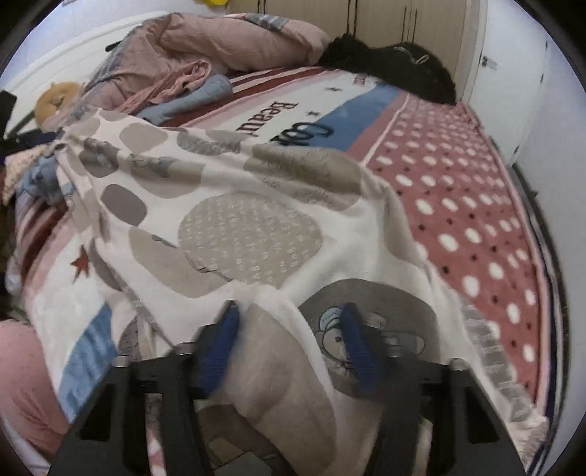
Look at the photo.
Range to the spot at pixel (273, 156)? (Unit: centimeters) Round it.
19
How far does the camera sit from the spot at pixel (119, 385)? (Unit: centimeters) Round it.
5
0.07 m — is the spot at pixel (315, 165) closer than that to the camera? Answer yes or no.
no
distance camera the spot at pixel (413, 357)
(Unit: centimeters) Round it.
6
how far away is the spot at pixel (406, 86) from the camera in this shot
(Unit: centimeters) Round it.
54
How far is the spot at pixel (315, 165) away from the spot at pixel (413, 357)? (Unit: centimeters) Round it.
16
